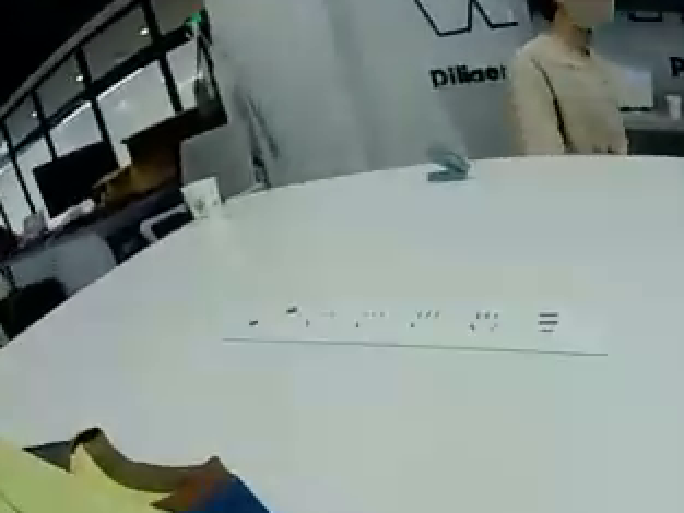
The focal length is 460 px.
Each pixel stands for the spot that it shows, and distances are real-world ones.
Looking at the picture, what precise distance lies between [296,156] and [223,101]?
51.1 cm

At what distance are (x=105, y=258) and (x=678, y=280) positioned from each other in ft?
7.170

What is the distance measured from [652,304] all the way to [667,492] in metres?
0.167

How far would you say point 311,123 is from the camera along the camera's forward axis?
2.468 meters

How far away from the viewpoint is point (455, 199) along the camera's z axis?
1.992ft

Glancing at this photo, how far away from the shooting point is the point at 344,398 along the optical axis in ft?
0.846

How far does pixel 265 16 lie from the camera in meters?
2.314

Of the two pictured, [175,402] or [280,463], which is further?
[175,402]

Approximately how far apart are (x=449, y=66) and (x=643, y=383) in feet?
8.003

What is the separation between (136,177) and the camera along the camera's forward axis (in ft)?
6.997

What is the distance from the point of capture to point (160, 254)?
76.9 cm

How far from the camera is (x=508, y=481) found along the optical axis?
172mm

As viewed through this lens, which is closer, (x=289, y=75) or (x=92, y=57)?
(x=289, y=75)

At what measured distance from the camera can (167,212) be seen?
2224 mm

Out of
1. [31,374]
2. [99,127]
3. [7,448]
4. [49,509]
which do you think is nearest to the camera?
[49,509]

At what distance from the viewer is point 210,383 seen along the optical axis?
311mm

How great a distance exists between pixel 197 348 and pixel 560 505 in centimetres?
30.6

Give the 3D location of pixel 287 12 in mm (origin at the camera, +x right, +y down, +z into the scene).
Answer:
(-269, -1360, 2269)

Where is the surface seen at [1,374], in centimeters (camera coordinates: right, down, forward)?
(-43.8, 12.7, 46.2)

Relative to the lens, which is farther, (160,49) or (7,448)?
(160,49)

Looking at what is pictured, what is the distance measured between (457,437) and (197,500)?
13.1cm

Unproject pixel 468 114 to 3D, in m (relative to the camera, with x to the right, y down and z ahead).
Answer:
(0.684, -0.798, 2.391)

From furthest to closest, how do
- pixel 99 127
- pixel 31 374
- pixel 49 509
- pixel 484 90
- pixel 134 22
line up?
pixel 99 127, pixel 134 22, pixel 484 90, pixel 31 374, pixel 49 509
